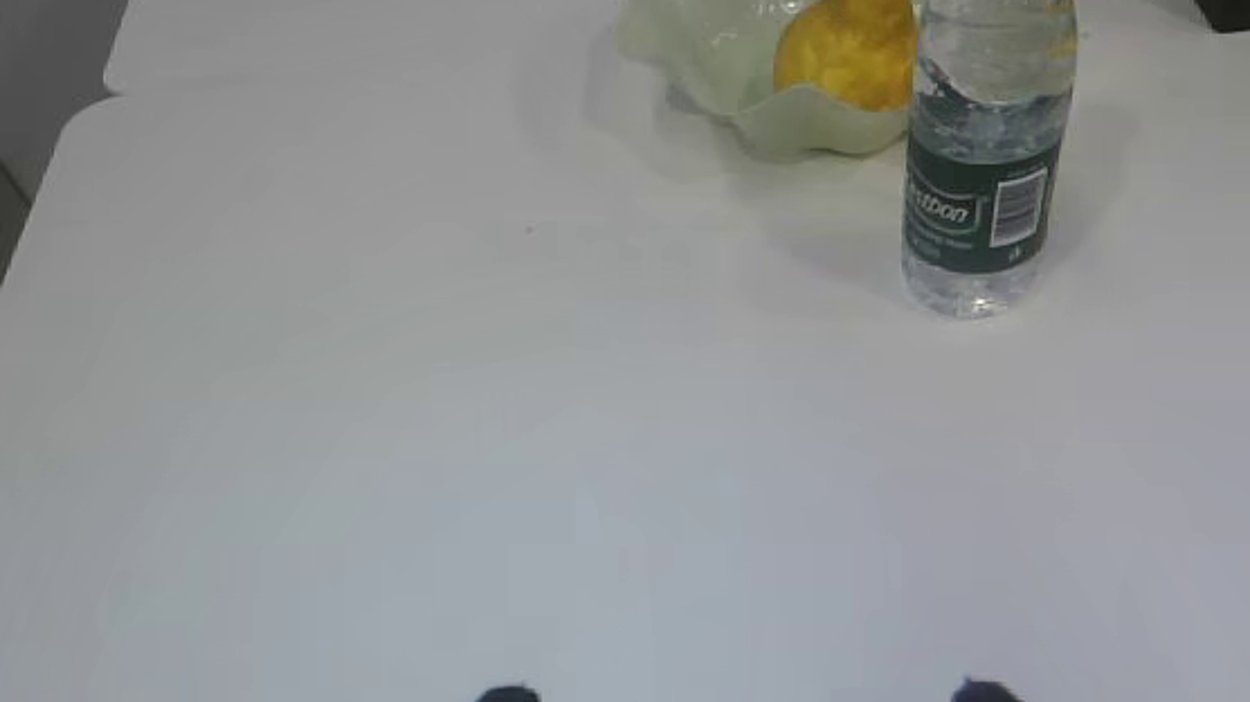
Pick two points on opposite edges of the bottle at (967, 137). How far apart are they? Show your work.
Actual size ≈ 5.6 cm
Edge pixels: (909, 132), (1059, 147)
Apparent size = √((1059 - 909)² + (147 - 132)²) = 151 px
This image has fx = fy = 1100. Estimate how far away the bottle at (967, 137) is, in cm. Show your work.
Distance = focal length × actual size / apparent size = 1100 × 5.6 / 151 = 40.8 cm
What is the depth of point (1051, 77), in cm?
39.3
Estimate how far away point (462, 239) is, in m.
0.540
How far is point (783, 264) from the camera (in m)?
0.506
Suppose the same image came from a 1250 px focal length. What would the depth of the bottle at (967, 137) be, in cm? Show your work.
Distance = focal length × actual size / apparent size = 1250 × 5.6 / 151 = 46.4 cm
